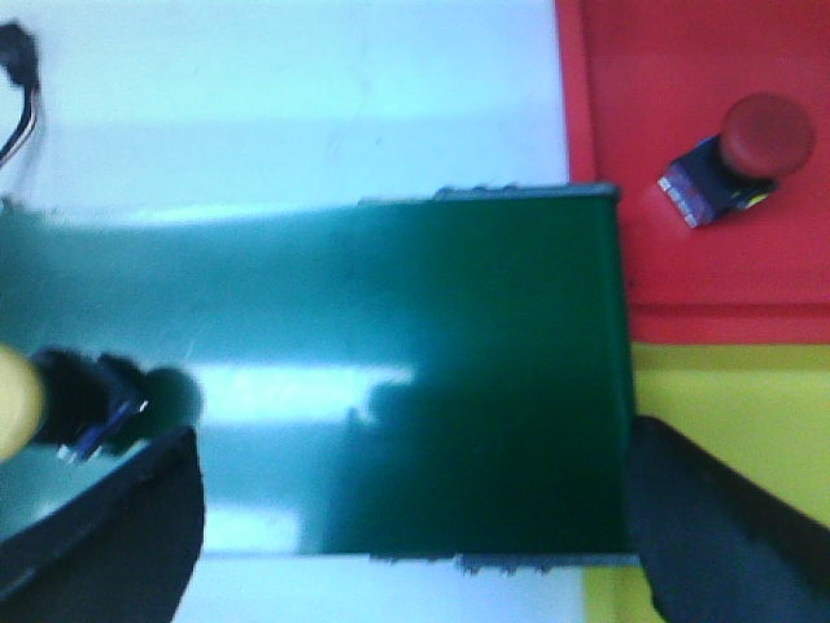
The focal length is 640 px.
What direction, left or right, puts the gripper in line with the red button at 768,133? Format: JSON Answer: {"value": "right"}
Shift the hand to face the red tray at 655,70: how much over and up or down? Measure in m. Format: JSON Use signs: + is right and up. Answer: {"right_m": 0.130, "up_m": 0.063}
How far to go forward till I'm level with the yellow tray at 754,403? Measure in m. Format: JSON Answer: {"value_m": 0.186}
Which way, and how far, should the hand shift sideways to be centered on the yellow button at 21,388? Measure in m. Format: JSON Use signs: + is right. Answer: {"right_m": -0.128}
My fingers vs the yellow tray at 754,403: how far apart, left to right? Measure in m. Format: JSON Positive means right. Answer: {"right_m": 0.167}
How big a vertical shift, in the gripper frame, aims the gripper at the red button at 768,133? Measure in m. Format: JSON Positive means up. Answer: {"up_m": 0.040}
